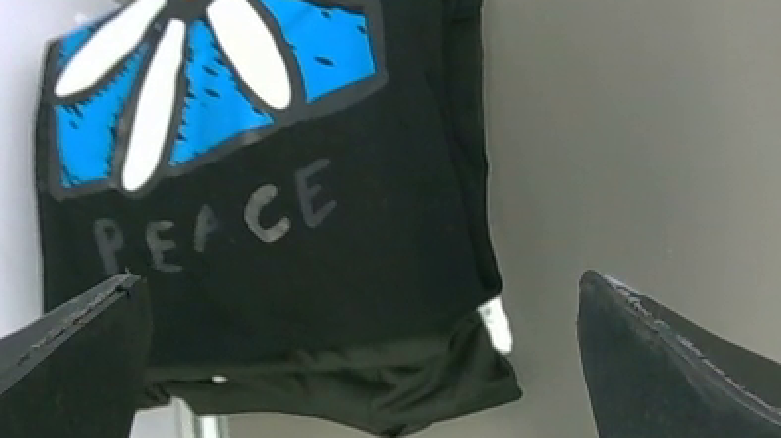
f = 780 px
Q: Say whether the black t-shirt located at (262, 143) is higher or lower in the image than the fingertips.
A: higher
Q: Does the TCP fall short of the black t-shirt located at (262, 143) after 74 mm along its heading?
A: yep
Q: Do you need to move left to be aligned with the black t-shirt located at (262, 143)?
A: yep
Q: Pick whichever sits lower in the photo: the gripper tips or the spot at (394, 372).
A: the spot at (394, 372)
